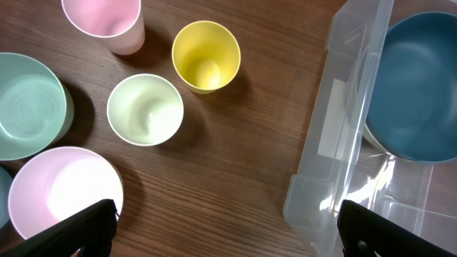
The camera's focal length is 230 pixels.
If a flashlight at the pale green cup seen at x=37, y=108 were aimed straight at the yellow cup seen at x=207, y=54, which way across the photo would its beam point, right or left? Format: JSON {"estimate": "right"}
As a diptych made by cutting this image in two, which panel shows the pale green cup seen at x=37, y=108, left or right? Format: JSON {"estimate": "left"}
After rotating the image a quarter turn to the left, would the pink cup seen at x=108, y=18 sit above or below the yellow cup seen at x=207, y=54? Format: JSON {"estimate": "below"}
